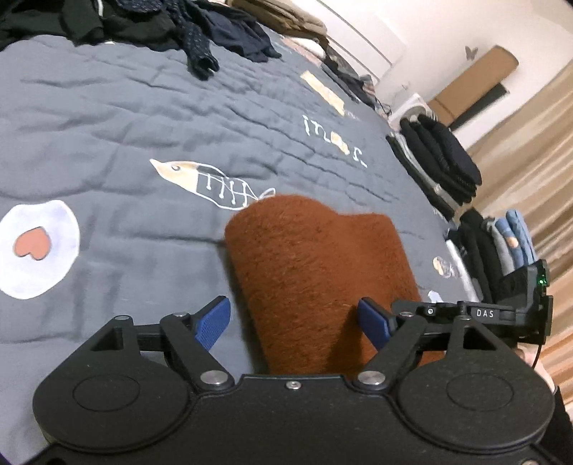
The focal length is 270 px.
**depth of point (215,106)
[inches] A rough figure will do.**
12 inches

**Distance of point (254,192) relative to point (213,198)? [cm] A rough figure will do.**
5 centimetres

